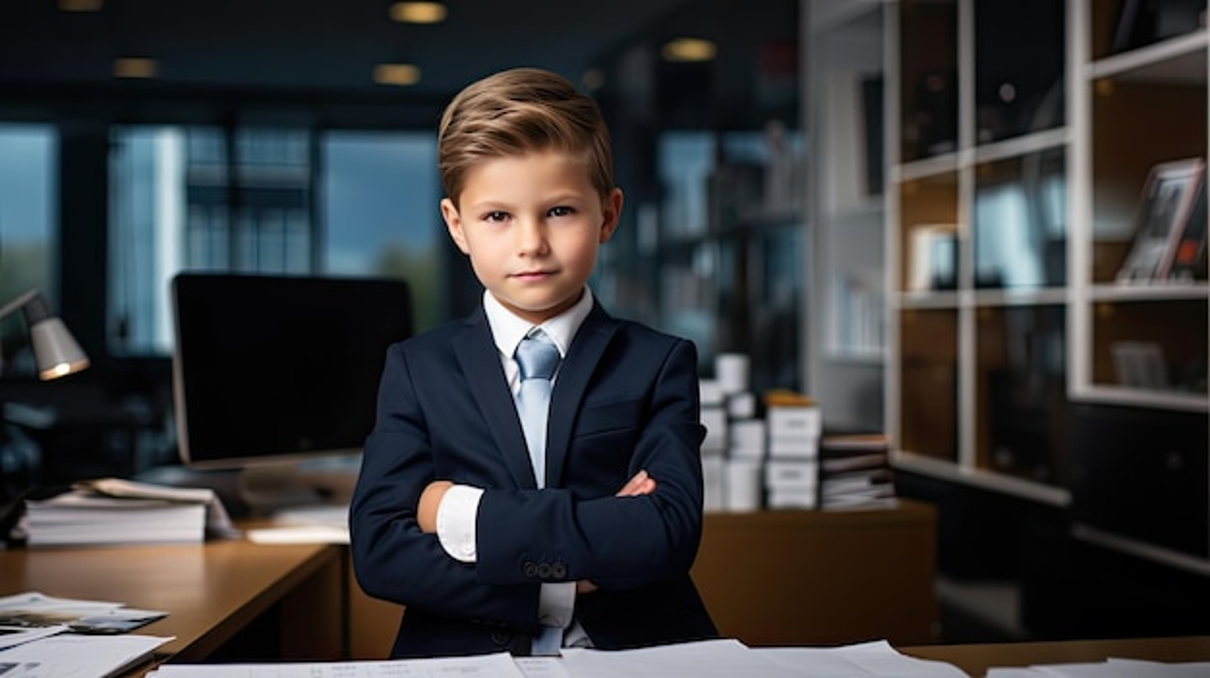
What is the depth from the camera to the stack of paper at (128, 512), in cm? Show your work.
Opposite edges: (18, 522), (229, 517)
True size parallel to the image plane ≈ 35.6 cm
Size in the image = √((229 − 18)² + (522 − 517)²) = 211 px
Focal length ≈ 1360 px
Depth = focal length × true size / size in the image = 1360 × 35.6 / 211 = 229.5 cm
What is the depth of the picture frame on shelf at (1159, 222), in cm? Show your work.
Opposite edges: (1163, 163), (1162, 282)
True size parallel to the image plane ≈ 30.2 cm
Size in the image = √((1163 − 1162)² + (282 − 163)²) = 119 px
Depth = focal length × true size / size in the image = 1360 × 30.2 / 119 = 345.1 cm
